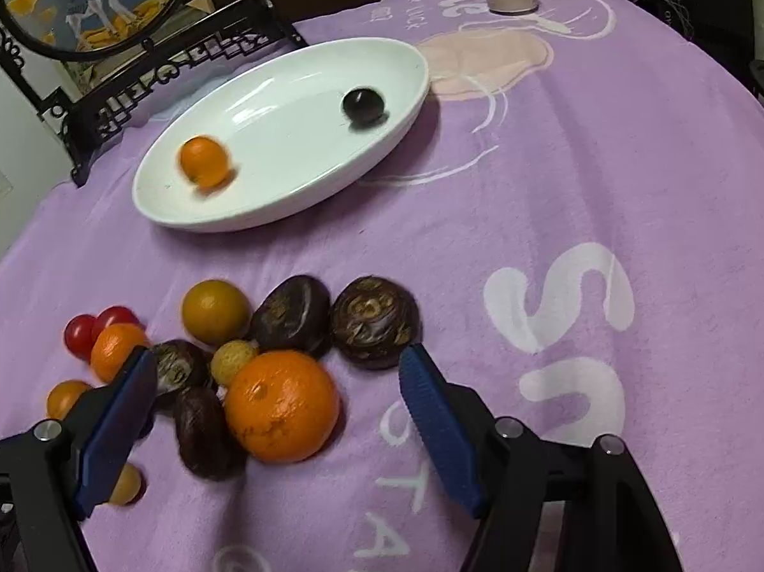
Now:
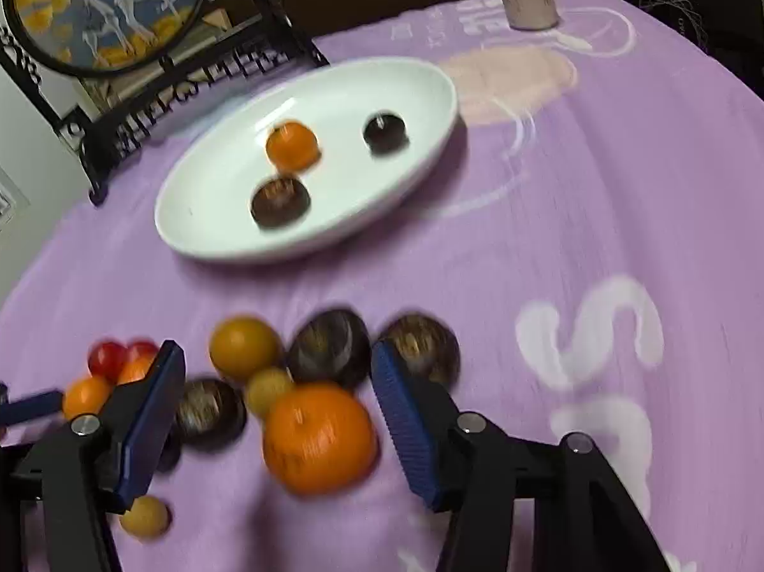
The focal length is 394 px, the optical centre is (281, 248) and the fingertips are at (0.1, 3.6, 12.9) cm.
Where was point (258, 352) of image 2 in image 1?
[228, 316]
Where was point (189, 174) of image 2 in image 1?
[167, 150]
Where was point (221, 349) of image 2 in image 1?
[193, 312]
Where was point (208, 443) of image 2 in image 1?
[179, 408]
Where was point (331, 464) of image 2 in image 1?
[295, 431]
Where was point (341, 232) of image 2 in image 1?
[311, 202]
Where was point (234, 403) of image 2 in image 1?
[204, 366]
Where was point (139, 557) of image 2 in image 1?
[114, 527]
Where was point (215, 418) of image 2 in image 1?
[186, 381]
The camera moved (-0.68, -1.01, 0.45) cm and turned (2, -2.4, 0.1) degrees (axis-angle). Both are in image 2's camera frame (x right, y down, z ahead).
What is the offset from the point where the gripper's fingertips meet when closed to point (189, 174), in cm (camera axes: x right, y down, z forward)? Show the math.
In image 1: (167, 150)
Lens distortion: small
Corrected for the turn = (167, 150) rotated by (-2, 2.4, -0.1) degrees = (185, 166)
Disparity in y = 166 - 174 = -8 px, too small to triangulate
Depth ≈ 35.9 cm
Right of the camera ≈ -8.6 cm
Down from the camera ≈ -7.1 cm
Offset = (right, down, depth) - fingertips = (-8.6, -7.1, 35.9) - (0.1, 3.6, 12.9) = (-8.7, -10.7, 23.0) cm
If I closed now, would that point be between the fingertips? no
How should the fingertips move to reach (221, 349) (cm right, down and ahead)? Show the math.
In image 1: (193, 312)
Lens distortion: small
Corrected for the turn = (193, 312) rotated by (-2, 2.4, -0.1) degrees = (210, 326)
Disparity in y = 326 - 349 = -23 px
Pixels from centre = 326 - 248 = 78 px
Depth = (focal length × move down - pixels from centre × move ahead) / disparity = (394 × (-1.01) - 78 × 0.45) / (-23) = (-397.94 - 35.1) / (-23) = -433.04 / (-23) = 18.8 cm
Right of the camera ≈ -3.0 cm
Down from the camera ≈ 5.0 cm
Offset = (right, down, depth) - fingertips = (-3.0, 5.0, 18.8) - (0.1, 3.6, 12.9) = (-3.1, 1.4, 5.9) cm
If I closed now, would that point be between the fingertips? no
